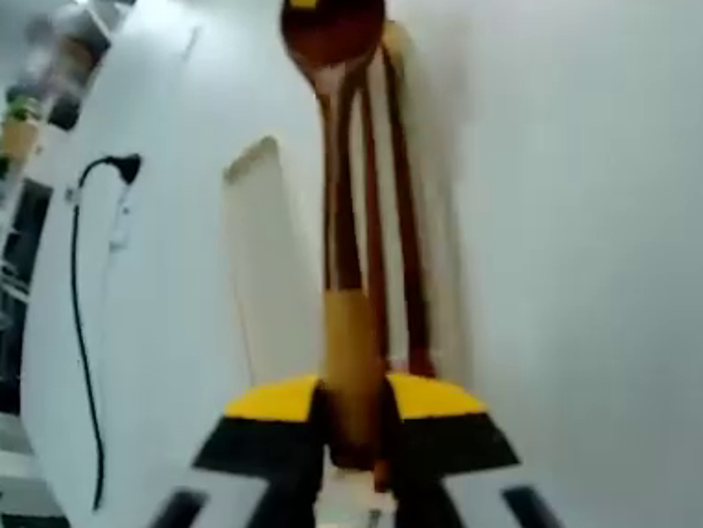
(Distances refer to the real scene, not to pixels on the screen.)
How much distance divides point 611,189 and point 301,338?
16.1cm

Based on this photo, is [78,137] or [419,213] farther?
[78,137]

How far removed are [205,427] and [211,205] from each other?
15.8 cm

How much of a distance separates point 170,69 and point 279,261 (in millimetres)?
369

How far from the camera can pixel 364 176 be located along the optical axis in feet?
0.634

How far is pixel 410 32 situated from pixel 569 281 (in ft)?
0.555

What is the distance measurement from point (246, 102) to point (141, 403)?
266 mm

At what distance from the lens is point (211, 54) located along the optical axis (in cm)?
35.0

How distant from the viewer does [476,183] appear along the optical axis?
0.529 ft

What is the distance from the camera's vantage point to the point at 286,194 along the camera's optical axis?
0.743 ft

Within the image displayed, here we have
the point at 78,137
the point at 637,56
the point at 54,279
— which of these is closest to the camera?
the point at 637,56

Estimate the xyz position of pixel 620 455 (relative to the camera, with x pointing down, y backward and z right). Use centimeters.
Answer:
(7.6, -10.5, 9.8)

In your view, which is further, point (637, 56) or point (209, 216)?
point (209, 216)

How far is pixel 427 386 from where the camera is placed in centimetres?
9.6

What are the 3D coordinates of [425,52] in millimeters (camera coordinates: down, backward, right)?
(-118, -191, 42)

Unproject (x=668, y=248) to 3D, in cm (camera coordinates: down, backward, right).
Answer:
(-0.1, -10.9, 11.9)

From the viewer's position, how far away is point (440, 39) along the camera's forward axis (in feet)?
0.613

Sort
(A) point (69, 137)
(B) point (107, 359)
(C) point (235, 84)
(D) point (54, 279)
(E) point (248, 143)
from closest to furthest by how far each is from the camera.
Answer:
(E) point (248, 143) < (C) point (235, 84) < (B) point (107, 359) < (D) point (54, 279) < (A) point (69, 137)

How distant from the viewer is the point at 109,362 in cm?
32.9

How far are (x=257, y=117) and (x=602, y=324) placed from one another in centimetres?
25.4

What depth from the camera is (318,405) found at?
101 mm

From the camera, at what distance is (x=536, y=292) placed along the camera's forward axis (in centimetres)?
13.8

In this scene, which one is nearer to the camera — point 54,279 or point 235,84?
point 235,84
